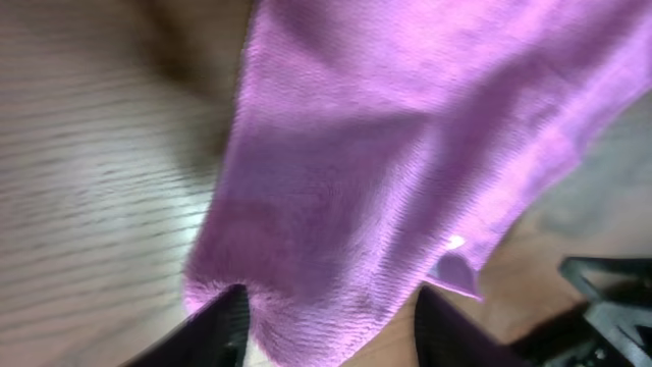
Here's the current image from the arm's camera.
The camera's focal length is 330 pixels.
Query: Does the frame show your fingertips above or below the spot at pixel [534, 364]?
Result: Above.
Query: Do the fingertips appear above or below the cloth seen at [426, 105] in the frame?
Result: Below.
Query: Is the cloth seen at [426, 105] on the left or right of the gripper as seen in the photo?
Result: Right.
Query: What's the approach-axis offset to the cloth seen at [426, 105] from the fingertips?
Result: Approx. 108 mm.
